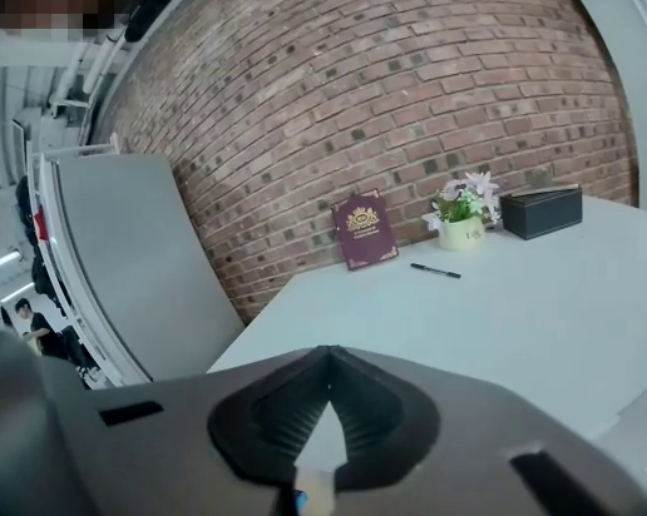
quick q: the small flower pot near (460, 221) under 700 millimeters from the cam? Yes or no?

yes

What depth would a depth sensor at the camera report for the spot at pixel (172, 244), in mm?

It's 659 millimeters away.

Does the spot at pixel (401, 378) fall at a range of less than 40 millimeters from the camera? Yes or no?

no

Looking at this photo, is the spot at pixel (322, 209) or the dark red book near (364, 228) farther from where the picture was taken?

My answer is the spot at pixel (322, 209).

Any idea how far the spot at pixel (196, 358) is from the small flower pot near (460, 221), in mm?

My estimate is 1005 millimeters.

Camera distance of the spot at pixel (227, 159), in mm?

That's 677 millimeters.

